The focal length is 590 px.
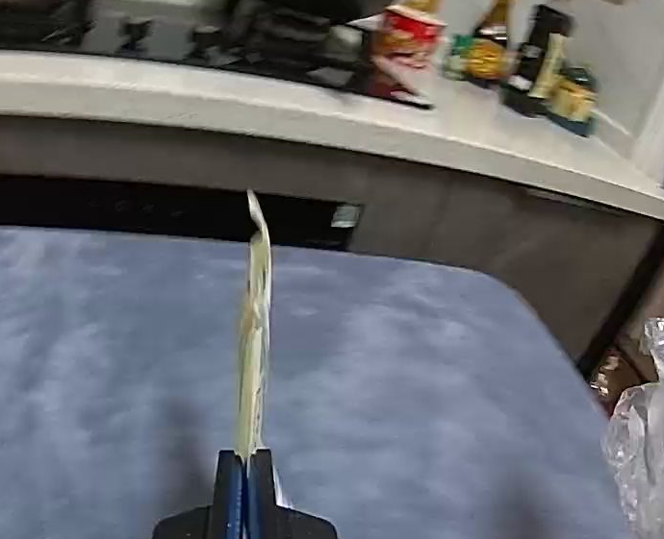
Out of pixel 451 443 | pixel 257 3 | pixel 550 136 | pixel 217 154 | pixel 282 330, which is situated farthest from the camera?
pixel 550 136

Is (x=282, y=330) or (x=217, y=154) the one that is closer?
(x=282, y=330)

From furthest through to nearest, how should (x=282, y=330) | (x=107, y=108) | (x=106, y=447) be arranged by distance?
(x=107, y=108) > (x=282, y=330) > (x=106, y=447)

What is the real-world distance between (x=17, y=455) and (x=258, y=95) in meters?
0.509

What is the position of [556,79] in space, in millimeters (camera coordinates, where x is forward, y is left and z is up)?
(1112, -468, 390)

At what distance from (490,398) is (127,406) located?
0.865 feet

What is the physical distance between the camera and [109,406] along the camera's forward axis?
1.053 feet

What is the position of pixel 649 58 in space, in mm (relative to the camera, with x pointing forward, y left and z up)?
(1024, -653, 431)

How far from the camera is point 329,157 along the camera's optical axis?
0.732 metres

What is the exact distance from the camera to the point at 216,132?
25.87 inches

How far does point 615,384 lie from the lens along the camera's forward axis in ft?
4.009

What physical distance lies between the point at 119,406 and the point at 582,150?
3.144ft

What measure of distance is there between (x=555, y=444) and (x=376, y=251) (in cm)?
47.7

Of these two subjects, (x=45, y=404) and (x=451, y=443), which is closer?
(x=45, y=404)

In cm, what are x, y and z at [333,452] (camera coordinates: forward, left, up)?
(34.4, -0.2, -10.9)

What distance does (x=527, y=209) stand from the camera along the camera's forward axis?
0.884m

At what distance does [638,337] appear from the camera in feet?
3.813

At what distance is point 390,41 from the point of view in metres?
1.081

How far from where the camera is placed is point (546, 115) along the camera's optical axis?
1.139m

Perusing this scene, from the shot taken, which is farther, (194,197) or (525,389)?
(194,197)

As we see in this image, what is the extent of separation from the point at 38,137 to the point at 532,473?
0.590 meters

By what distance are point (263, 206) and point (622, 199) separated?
2.004 ft

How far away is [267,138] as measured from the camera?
0.688m
